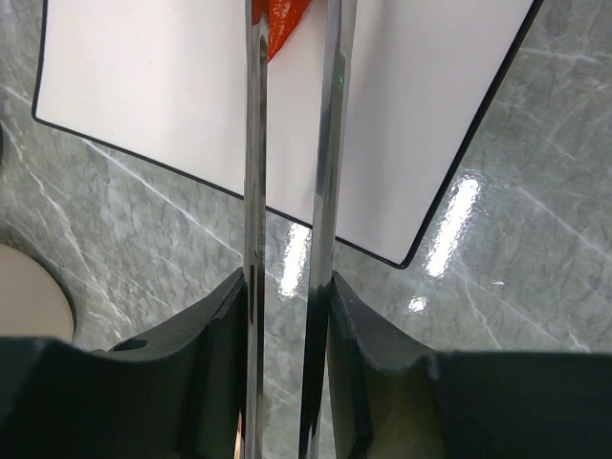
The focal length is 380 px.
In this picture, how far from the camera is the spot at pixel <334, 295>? ~11.5 cm
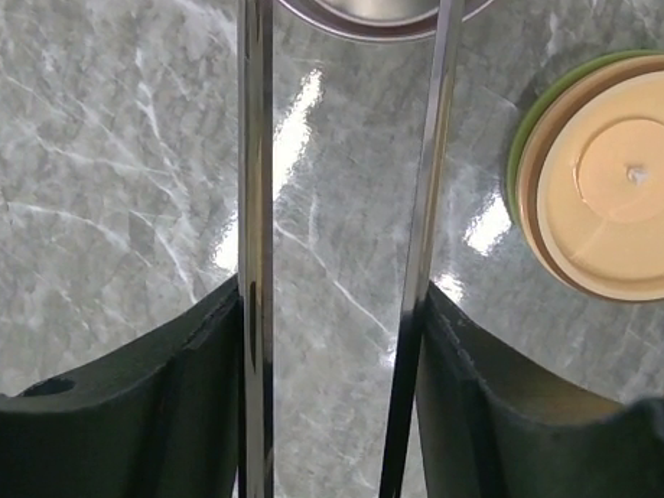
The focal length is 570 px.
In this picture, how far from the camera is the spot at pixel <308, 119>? ~27.0 cm
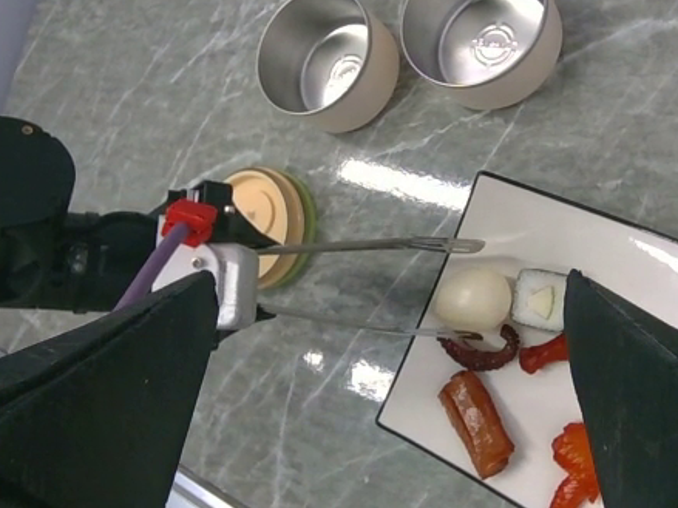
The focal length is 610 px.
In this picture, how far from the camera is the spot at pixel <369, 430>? ~51.4 cm
